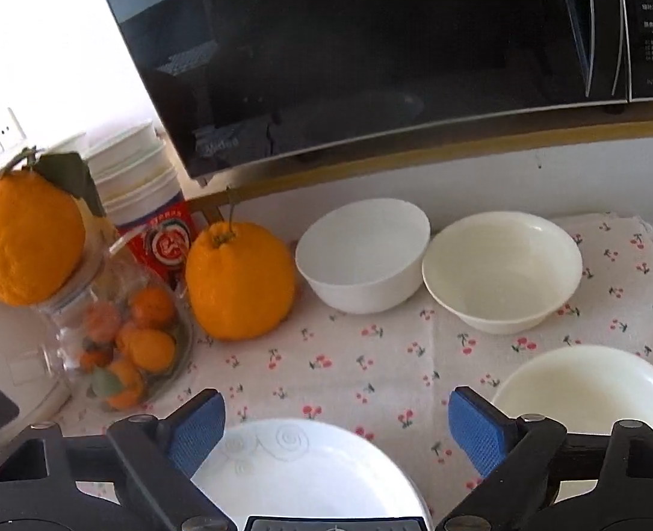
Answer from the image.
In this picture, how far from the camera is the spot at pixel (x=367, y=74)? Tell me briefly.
About 30 centimeters.
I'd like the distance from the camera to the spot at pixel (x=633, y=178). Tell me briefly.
Somewhere near 35 centimeters.
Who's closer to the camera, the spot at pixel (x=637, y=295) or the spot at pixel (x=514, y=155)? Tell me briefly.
It's the spot at pixel (x=637, y=295).
